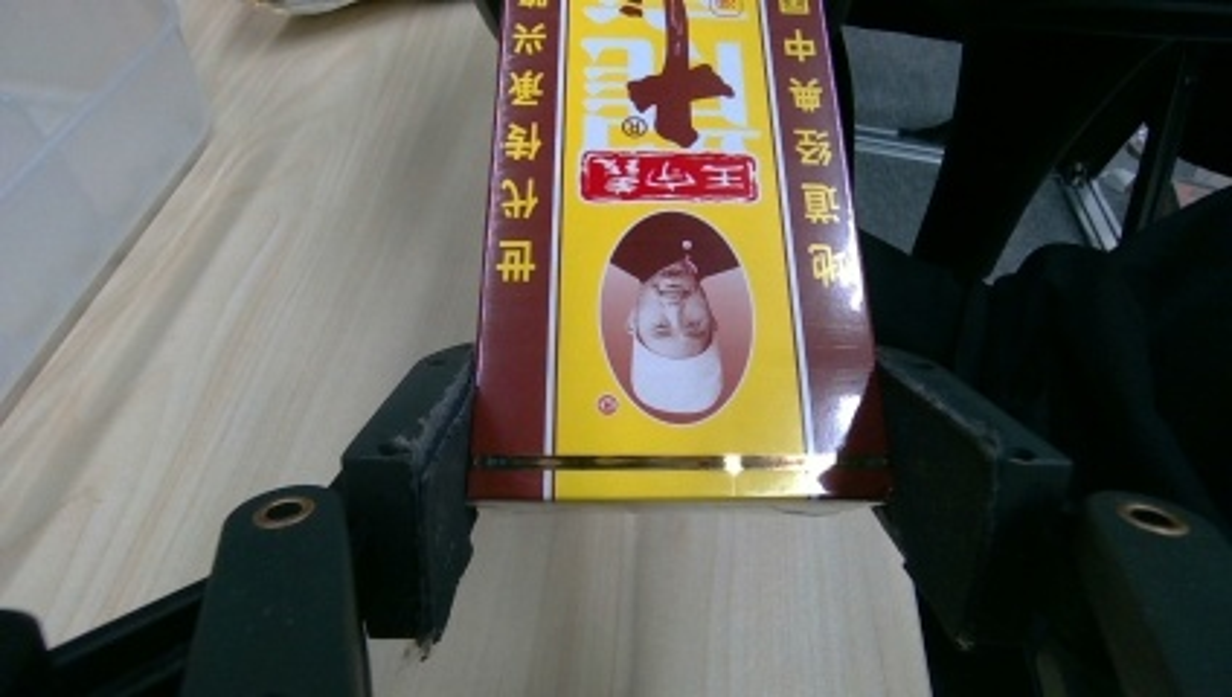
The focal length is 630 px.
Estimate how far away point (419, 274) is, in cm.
23.1
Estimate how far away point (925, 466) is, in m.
0.073
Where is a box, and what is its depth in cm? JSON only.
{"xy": [678, 381], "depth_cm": 8.1}
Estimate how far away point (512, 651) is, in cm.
16.4
